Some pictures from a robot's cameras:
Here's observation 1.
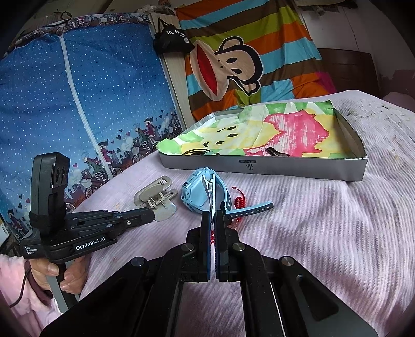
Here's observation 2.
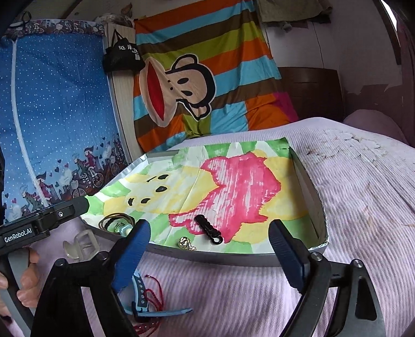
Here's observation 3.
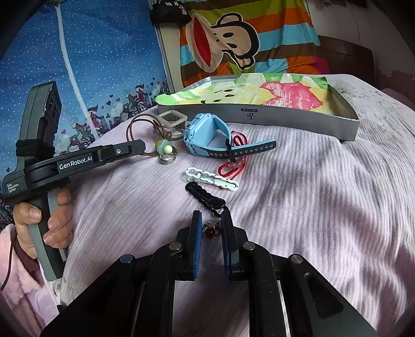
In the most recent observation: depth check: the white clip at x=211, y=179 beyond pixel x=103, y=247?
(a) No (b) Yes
b
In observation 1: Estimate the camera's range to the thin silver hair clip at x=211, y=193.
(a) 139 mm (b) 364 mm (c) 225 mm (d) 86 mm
a
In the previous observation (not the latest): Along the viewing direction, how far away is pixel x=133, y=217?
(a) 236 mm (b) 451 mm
a
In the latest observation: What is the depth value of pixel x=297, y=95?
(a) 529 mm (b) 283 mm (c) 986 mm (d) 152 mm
b
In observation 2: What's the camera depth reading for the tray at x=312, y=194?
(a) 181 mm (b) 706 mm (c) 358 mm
a
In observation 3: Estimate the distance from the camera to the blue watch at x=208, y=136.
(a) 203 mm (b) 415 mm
a
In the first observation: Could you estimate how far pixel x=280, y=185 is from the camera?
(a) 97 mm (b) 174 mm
b
